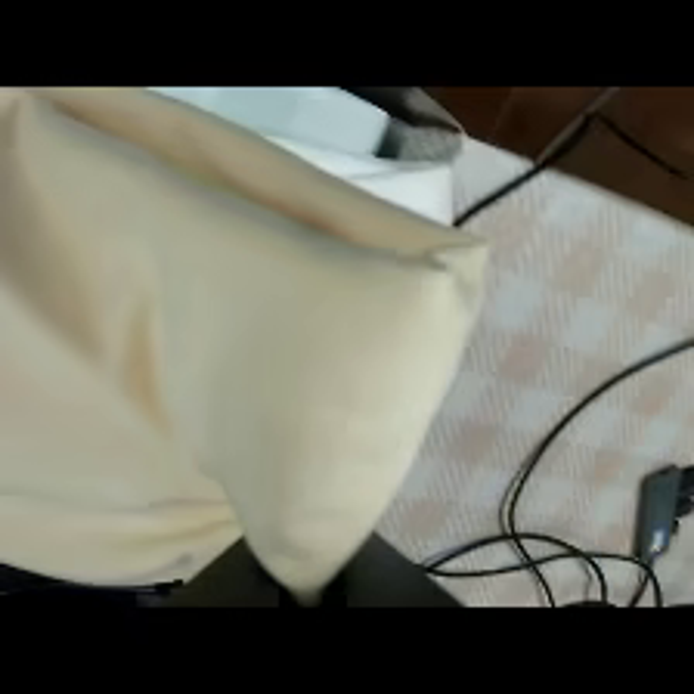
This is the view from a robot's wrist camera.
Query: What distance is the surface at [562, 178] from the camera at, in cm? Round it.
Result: 45 centimetres
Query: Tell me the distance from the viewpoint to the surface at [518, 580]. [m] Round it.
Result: 0.64 metres
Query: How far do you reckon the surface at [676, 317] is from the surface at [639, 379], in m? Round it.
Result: 0.05 metres
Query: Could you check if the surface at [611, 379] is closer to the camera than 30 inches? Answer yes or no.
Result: yes
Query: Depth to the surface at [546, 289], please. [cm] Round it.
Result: 49 centimetres
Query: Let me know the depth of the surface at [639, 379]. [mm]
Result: 571 millimetres
